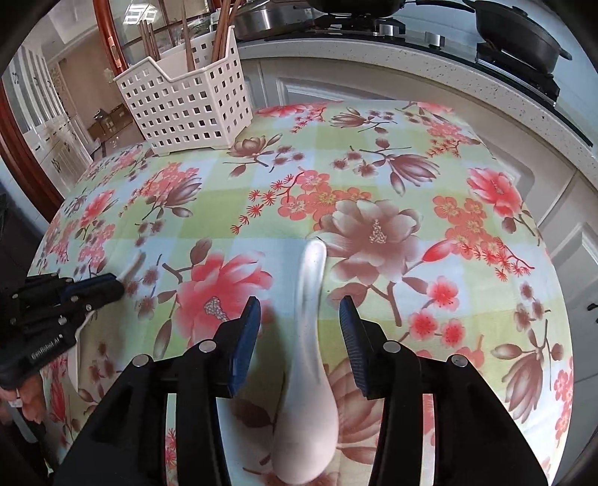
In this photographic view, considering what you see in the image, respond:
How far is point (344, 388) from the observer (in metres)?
0.105

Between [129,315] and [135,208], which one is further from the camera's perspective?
[135,208]

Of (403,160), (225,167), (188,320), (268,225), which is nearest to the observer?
(188,320)

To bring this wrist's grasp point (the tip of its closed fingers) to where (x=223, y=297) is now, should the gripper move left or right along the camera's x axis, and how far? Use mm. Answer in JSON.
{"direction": "left", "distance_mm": 52}

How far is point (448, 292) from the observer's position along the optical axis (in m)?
0.126

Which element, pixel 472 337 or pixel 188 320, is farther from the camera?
pixel 188 320

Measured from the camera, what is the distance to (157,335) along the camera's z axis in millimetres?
132

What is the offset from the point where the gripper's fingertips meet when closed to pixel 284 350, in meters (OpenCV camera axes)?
(-0.010, 0.022, -0.008)

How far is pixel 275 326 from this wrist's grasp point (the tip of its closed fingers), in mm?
19

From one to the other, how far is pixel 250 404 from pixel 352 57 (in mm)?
471

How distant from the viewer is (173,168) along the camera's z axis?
247mm

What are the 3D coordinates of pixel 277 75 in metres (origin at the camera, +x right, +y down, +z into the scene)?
(-0.058, -0.438, 0.467)

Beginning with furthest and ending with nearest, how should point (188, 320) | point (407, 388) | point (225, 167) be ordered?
point (225, 167)
point (188, 320)
point (407, 388)

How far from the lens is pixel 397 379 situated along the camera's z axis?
0.060 m

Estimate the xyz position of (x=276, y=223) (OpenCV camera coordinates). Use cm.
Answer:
(-1.8, -1.8, 17.4)

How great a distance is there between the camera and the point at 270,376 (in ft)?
0.373

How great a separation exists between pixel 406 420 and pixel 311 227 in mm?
140

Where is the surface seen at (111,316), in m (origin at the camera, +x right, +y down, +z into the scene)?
(-0.162, 0.059, 0.142)

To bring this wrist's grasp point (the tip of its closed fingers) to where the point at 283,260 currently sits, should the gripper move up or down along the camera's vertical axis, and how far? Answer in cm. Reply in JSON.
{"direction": "up", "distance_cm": 2.8}

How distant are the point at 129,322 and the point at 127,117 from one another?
565.4cm

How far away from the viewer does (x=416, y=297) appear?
129 mm

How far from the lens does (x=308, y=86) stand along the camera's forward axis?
44.6 cm

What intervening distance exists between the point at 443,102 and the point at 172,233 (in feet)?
1.339

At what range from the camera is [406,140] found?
22.4 cm

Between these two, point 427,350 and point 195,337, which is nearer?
point 427,350

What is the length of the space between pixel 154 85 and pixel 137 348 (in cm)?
26.5

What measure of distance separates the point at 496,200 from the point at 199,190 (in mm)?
300
